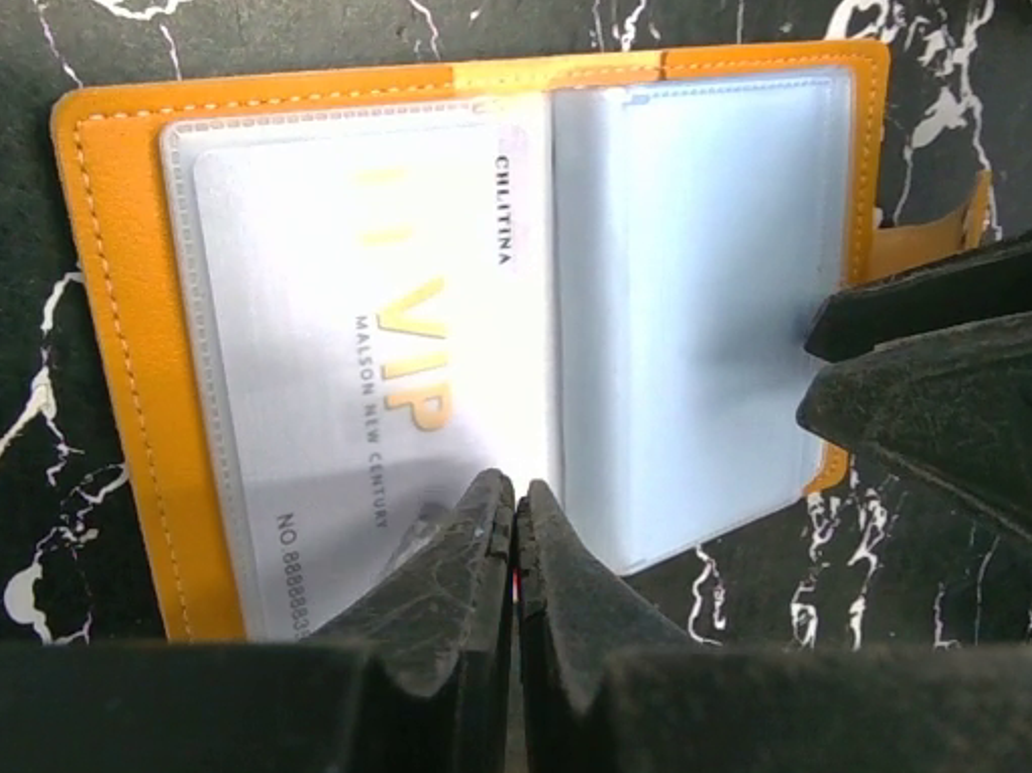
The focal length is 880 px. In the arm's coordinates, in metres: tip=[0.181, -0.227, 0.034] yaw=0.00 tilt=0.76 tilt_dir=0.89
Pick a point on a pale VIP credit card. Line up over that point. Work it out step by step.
Pale VIP credit card: at (360, 216)
Spot straight below the gripper: (480, 469)
Error right in the picture ≈ -0.021 m
Error up in the picture ≈ 0.047 m
Picture right, in the arm's axes = (cos(yaw), sin(yaw)) = (cos(0.00), sin(0.00)) = (1.000, 0.000)
Picture up, in the arm's axes = (-sin(yaw), cos(yaw)) = (0.000, 1.000)
Move = error right × picture right + error up × picture up = -0.021 × (1.000, 0.000) + 0.047 × (0.000, 1.000) = (-0.021, 0.047) m
Target = tip + move = (0.181, -0.227) + (-0.021, 0.047) = (0.160, -0.180) m
Length of the move = √((-0.021)² + 0.047²) = 0.051 m
Lined up before moving (within 0.02 m)? 0.051 ≥ 0.02, so no
